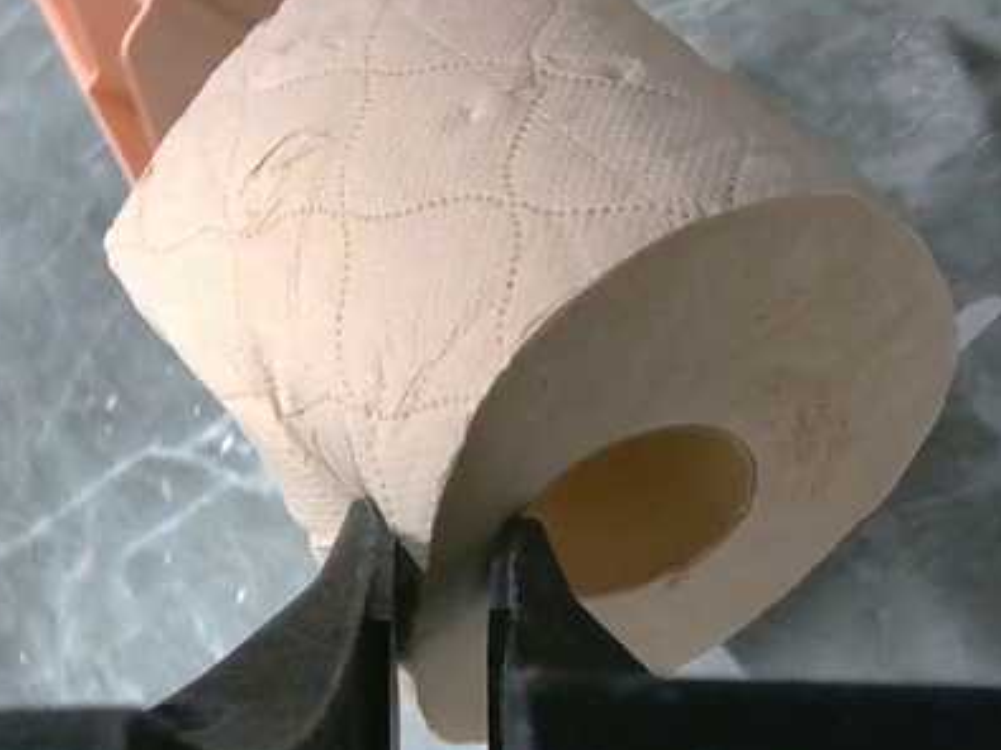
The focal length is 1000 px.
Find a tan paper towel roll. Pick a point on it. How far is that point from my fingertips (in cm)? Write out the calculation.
Where the fingertips would meet: pixel (484, 526), depth: about 14.9 cm
Tan paper towel roll: pixel (490, 257), depth: about 11.6 cm
Forward = object depth - fingertip depth = 11.6 - 14.9 = -3.3 cm
Right of the fingertips: about 0.1 cm
Down from the fingertips: about -3.5 cm
Total distance = sqrt(forward^2 + right^2 + down^2) = sqrt((-3.3)^2 + 0.1^2 + (-3.5)^2) = 4.8 cm
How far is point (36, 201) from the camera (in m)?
0.408
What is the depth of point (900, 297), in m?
0.134
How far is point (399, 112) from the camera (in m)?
0.131
